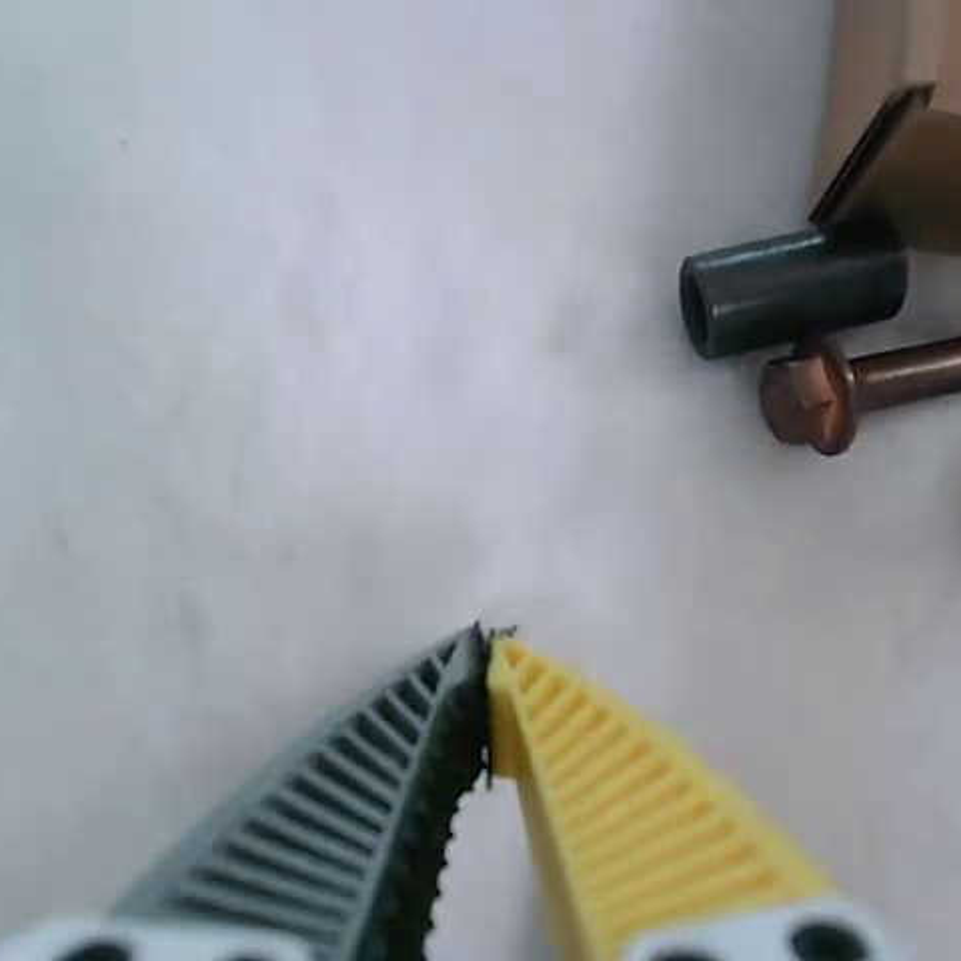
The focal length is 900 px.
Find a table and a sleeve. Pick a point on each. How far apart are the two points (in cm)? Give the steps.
Table: pixel (193, 301), depth ≈ 16.3 cm
Sleeve: pixel (795, 293), depth ≈ 14.9 cm
Difference across the image ≈ 10.4 cm
Depth difference = 16.3 − 14.9 = 1.4 cm
Distance = √(difference across the image² + depth difference²) = √(10.4² + 1.4²) = 10.5 cm
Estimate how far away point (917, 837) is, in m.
0.146
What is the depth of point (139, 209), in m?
0.166
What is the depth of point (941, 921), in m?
0.144
